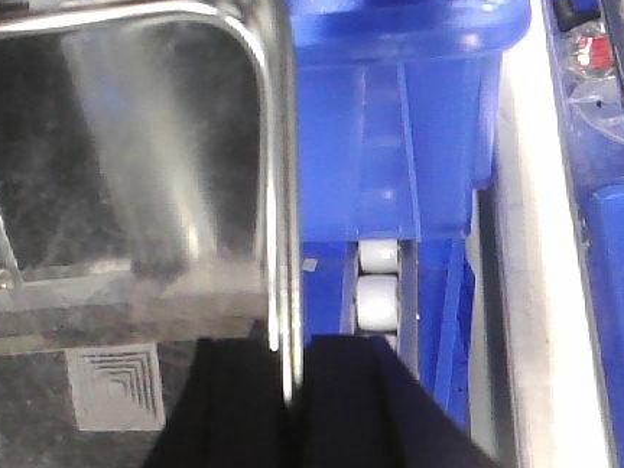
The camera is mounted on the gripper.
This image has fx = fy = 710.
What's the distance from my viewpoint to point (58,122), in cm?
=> 16.9 cm.
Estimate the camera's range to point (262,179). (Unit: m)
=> 0.151 m.
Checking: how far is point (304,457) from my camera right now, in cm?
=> 8.9 cm.
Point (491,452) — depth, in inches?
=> 12.9 in.
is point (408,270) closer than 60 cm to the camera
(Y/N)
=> Y.
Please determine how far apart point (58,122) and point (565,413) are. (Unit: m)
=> 0.254 m.
